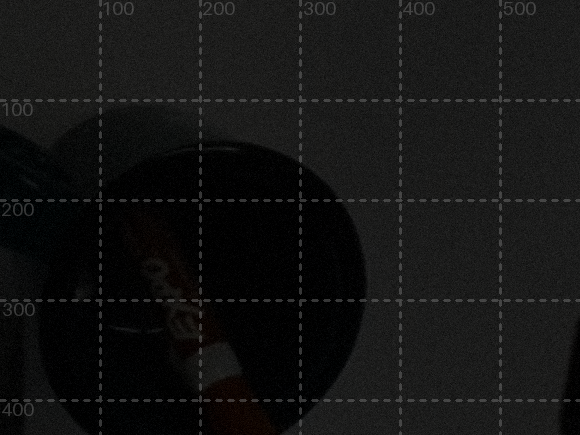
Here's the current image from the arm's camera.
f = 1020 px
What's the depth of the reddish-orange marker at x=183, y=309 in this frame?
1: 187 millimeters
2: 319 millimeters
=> 2
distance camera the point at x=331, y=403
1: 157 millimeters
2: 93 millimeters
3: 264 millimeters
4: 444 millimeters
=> 4
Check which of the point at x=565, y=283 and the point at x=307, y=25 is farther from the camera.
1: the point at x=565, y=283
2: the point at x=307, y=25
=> 1
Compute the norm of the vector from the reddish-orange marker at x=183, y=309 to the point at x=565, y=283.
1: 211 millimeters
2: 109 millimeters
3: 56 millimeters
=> 1
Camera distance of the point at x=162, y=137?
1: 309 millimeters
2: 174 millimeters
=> 1
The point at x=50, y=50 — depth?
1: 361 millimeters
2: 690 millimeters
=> 1
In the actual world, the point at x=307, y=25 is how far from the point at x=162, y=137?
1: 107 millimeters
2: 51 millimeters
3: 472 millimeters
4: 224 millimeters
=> 1
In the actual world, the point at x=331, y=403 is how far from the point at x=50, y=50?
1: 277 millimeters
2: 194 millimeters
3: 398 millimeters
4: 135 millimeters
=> 2
